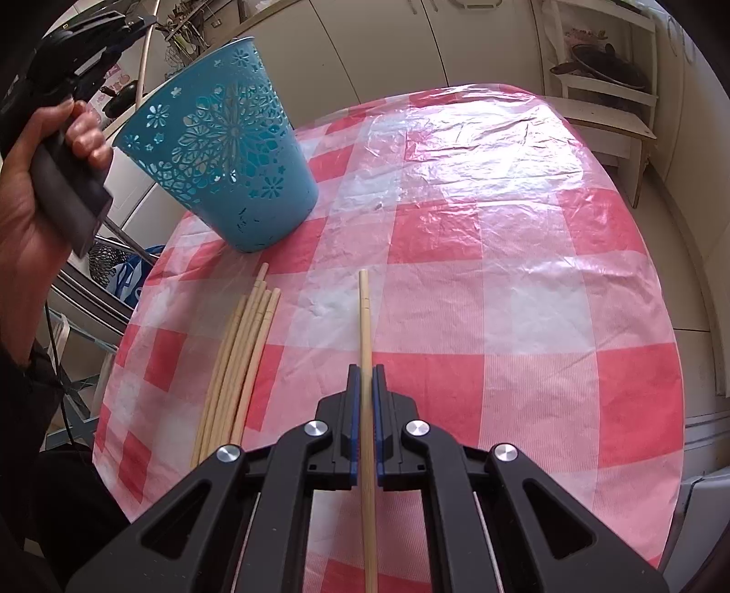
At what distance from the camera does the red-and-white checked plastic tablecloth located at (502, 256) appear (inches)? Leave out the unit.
5.6
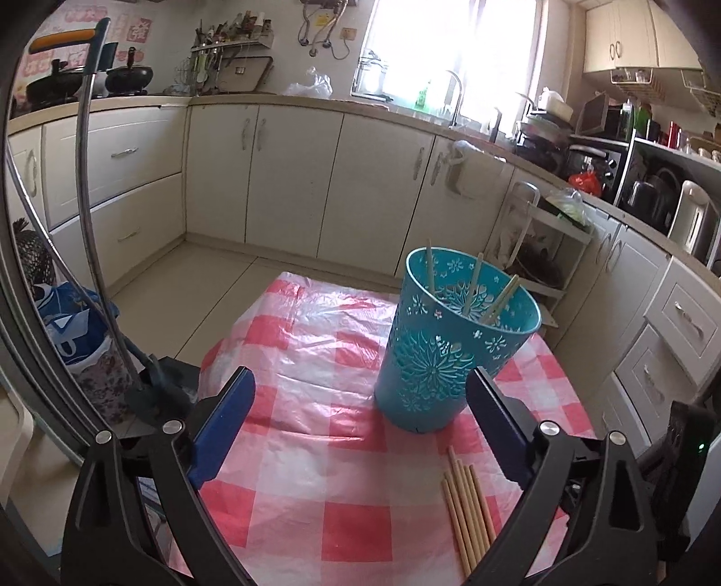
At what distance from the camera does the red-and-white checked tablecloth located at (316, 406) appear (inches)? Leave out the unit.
10.3
